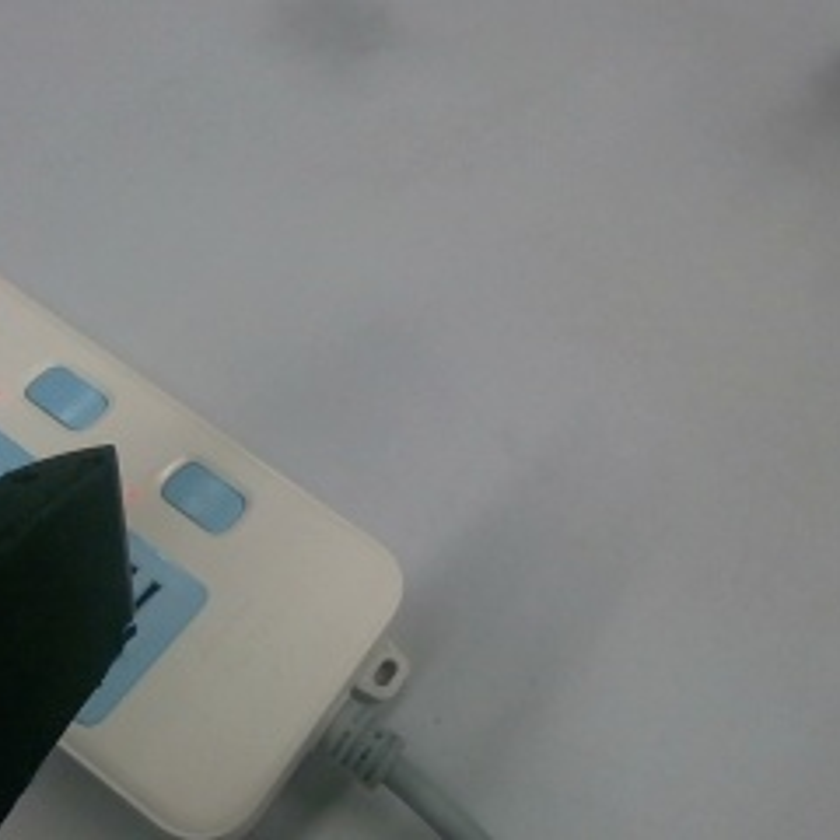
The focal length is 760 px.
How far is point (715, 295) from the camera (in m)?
0.280
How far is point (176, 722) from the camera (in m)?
0.149
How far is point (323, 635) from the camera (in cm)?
16.3
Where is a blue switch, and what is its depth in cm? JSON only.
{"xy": [197, 491], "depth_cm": 17.6}
